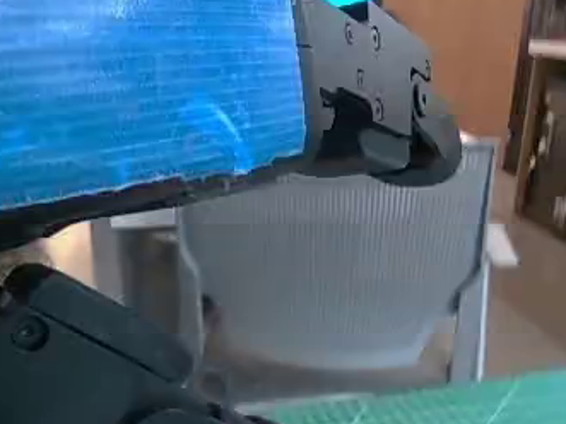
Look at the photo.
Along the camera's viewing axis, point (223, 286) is 104.1 cm out.
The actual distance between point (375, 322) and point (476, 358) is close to 18.9 cm.
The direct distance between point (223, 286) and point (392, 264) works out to 26.3 cm.
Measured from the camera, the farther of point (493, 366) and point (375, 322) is point (493, 366).
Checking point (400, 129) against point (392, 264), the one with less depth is point (400, 129).
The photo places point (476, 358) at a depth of 107.0 cm.
